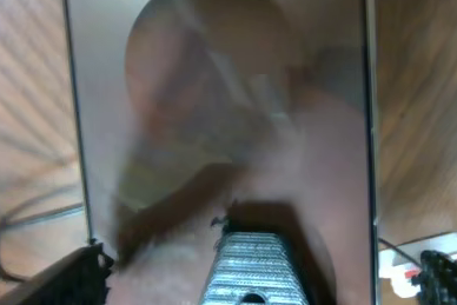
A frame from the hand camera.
> What tool-frame translation puts the tip on the phone at (220, 145)?
Travel 1 centimetre left, 3 centimetres up and 1 centimetre forward.
